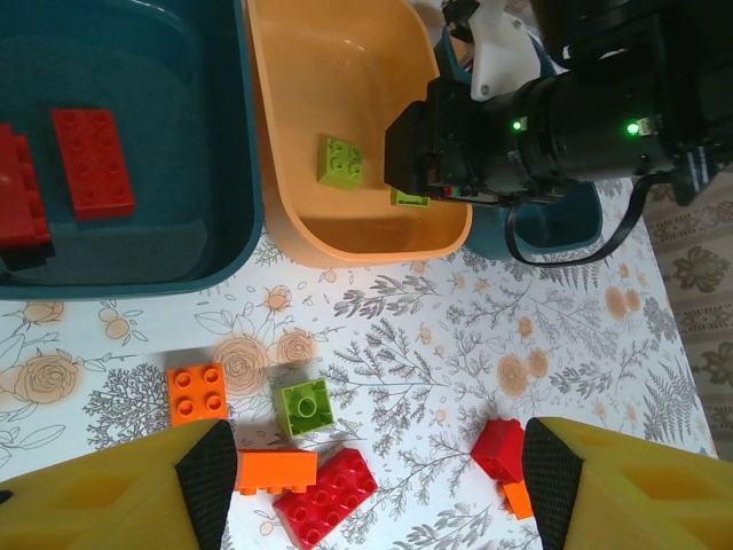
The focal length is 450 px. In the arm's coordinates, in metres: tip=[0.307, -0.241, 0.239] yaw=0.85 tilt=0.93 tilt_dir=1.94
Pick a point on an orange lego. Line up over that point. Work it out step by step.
Orange lego: pixel (197, 393)
Spot straight below the gripper: (186, 434)
Gap right in the picture ≈ 0.000 m
Gap up in the picture ≈ 0.024 m
Picture right, in the arm's axes = (cos(yaw), sin(yaw)) = (cos(0.85), sin(0.85)) = (0.660, 0.751)
Picture up, in the arm's axes = (-sin(yaw), cos(yaw)) = (-0.751, 0.660)
Move = gap right × picture right + gap up × picture up = 0.000 × (0.660, 0.751) + 0.024 × (-0.751, 0.660) = (-0.018, 0.016) m
New position = tip + move = (0.307, -0.241) + (-0.018, 0.016) = (0.289, -0.225) m
Length of the move = √((-0.018)² + 0.016²) = 0.024 m
Lined up to begin with (within 0.02 m)? 0.024 ≥ 0.02, so no
